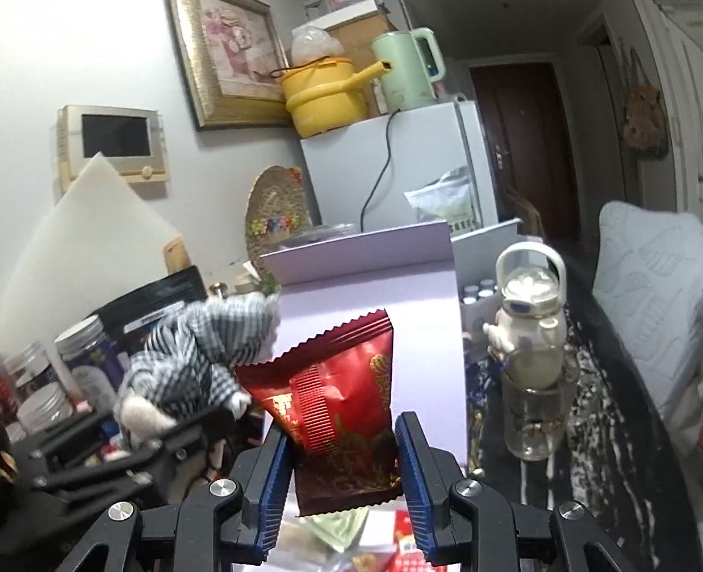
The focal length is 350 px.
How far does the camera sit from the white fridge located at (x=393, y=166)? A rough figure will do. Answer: 92 centimetres
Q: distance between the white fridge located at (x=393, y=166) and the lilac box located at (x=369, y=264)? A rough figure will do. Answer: 60 centimetres
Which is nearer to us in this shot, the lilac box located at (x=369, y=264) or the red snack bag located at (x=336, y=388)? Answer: the red snack bag
